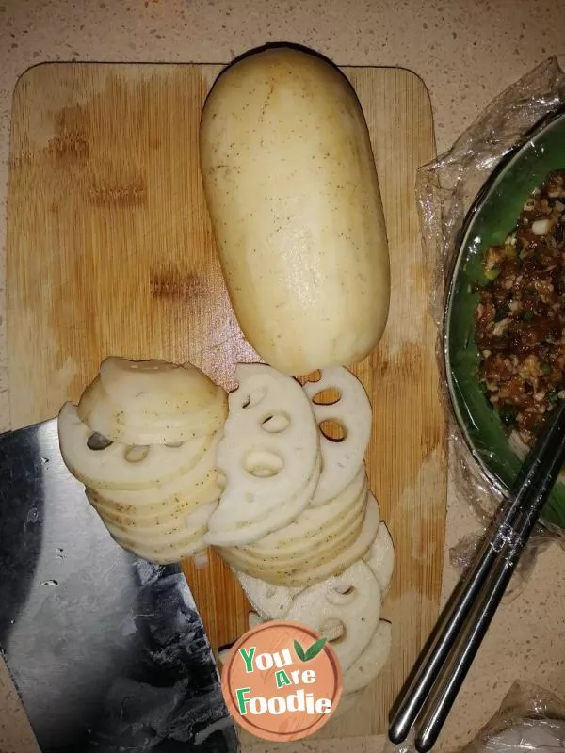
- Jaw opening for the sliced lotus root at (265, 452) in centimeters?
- Something like 4.6cm.
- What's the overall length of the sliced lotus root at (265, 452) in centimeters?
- close to 8.2cm
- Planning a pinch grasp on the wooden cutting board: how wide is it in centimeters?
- Approximately 26.0cm.
